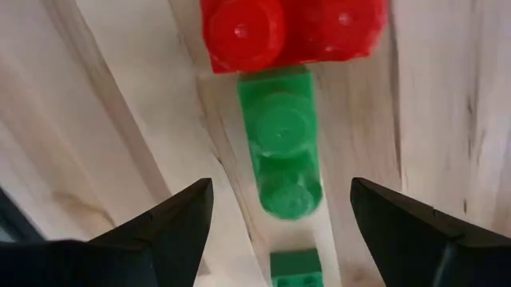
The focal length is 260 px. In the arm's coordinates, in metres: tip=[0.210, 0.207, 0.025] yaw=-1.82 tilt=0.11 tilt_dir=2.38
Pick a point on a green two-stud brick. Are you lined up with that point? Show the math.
Green two-stud brick: pixel (282, 151)
Going straight down, the gripper lands at: (285, 187)
Gap right in the picture: about -0.002 m
Gap up in the picture: about 0.019 m
Picture right, in the arm's axes = (cos(yaw), sin(yaw)) = (cos(-1.82), sin(-1.82)) = (-0.247, -0.969)
Picture up, in the arm's axes = (-sin(yaw), cos(yaw)) = (0.969, -0.247)
Move = gap right * picture right + gap up * picture up = -0.002 * (-0.247, -0.969) + 0.019 * (0.969, -0.247) = (0.019, -0.003) m
New position = tip + move = (0.210, 0.207) + (0.019, -0.003) = (0.229, 0.204) m
Length of the move = sqrt(0.019^2 + (-0.003)^2) = 0.019 m
Lined up (within 0.02 m)? 0.019 < 0.02, so yes
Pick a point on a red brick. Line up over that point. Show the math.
Red brick: pixel (291, 30)
Going straight down, the gripper lands at: (285, 187)
Gap right in the picture: about 0.000 m
Gap up in the picture: about 0.061 m
Picture right, in the arm's axes = (cos(yaw), sin(yaw)) = (cos(-1.82), sin(-1.82)) = (-0.247, -0.969)
Picture up, in the arm's axes = (-sin(yaw), cos(yaw)) = (0.969, -0.247)
Move = gap right * picture right + gap up * picture up = 0.000 * (-0.247, -0.969) + 0.061 * (0.969, -0.247) = (0.059, -0.015) m
New position = tip + move = (0.210, 0.207) + (0.059, -0.015) = (0.269, 0.192) m
Length of the move = sqrt(0.059^2 + (-0.015)^2) = 0.061 m
Lined up before the move (within 0.02 m)? 0.061 >= 0.02, so no
